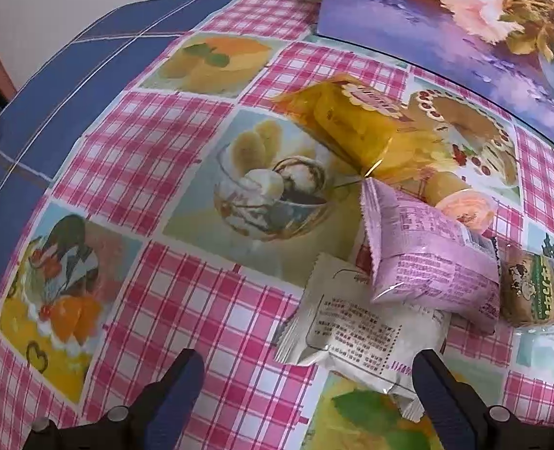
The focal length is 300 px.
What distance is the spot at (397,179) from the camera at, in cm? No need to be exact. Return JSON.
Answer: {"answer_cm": 16}
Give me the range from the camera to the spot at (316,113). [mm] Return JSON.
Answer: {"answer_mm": 189}
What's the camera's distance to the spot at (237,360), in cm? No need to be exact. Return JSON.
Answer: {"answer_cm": 15}
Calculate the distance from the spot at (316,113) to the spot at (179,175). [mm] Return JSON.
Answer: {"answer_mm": 102}
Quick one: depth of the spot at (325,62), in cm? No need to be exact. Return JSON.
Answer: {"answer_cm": 26}
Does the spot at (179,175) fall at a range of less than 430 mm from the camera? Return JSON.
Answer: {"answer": true}
